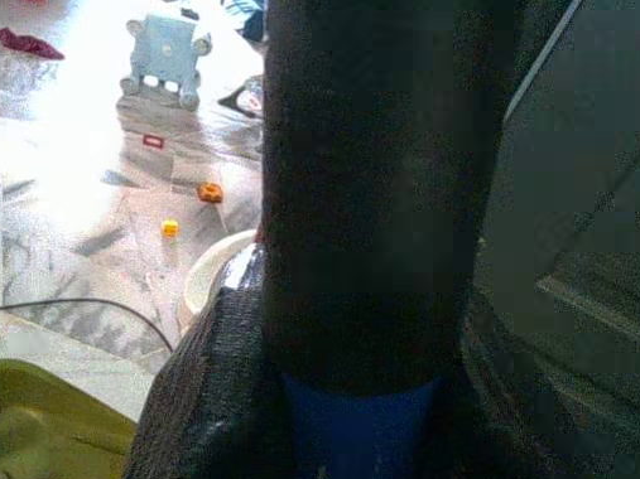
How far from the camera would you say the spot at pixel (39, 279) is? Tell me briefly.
Somewhere near 105.9 cm.
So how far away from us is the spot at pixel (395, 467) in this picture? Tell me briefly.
The camera is 6.6 cm from the spot at pixel (395, 467).
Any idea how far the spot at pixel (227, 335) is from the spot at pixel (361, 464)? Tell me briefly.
Roughly 2.3 cm in a straight line.
